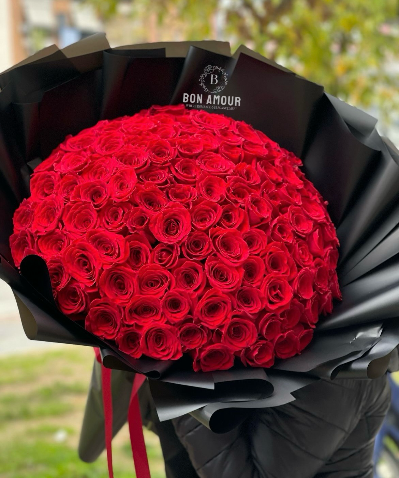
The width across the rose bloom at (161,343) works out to 5.7 cm.
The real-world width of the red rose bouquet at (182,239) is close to 45.3 cm.
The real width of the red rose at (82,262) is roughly 6.6 cm.
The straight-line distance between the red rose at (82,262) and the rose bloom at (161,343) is 15.4 cm.
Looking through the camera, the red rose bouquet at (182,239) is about 113.4 cm away.
